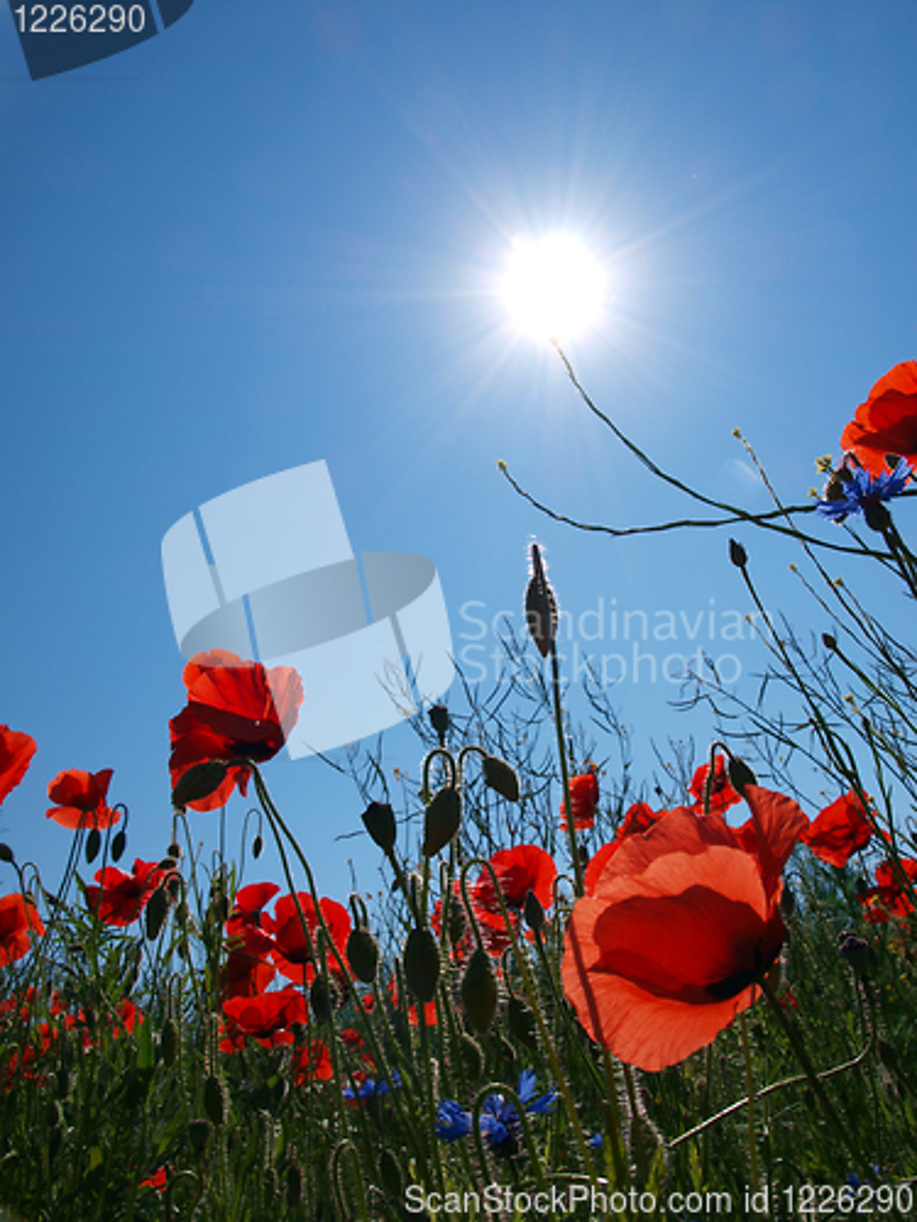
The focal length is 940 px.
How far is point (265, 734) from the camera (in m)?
0.361
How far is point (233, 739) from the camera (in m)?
0.361
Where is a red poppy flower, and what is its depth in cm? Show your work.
Position in the image: (681, 932)
Endpoints: (602, 1042), (773, 795)
Apparent size = √((773 − 602)² + (1042 − 795)²) = 300 px
Actual size ≈ 6.4 cm
Depth = focal length × actual size ÷ apparent size = 940 × 6.4 ÷ 300 = 20.1 cm
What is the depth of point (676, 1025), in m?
0.201
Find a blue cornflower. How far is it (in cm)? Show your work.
Position in the image: (495, 1118)
Endpoints: (436, 1135), (556, 1098)
Apparent size = √((556 − 436)² + (1135 − 1098)²) = 126 px
Actual size ≈ 4.2 cm
Depth = focal length × actual size ÷ apparent size = 940 × 4.2 ÷ 126 = 31.3 cm
